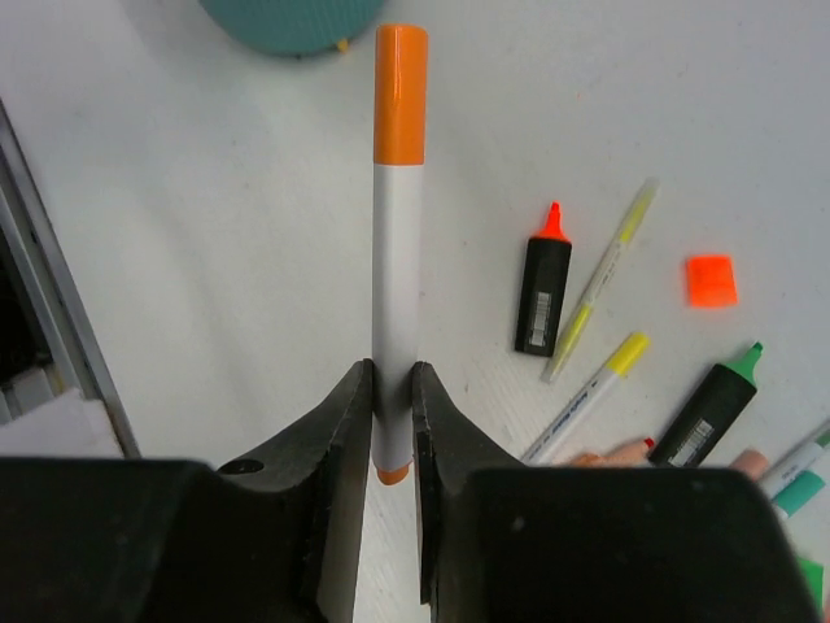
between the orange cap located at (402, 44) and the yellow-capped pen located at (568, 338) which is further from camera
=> The yellow-capped pen
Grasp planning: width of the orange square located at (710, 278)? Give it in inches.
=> Approx. 1.1 inches
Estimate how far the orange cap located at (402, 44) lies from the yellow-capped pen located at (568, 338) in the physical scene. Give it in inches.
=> Approx. 9.4 inches
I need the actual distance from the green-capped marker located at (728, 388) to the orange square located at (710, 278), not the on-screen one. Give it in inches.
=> Approx. 2.7 inches
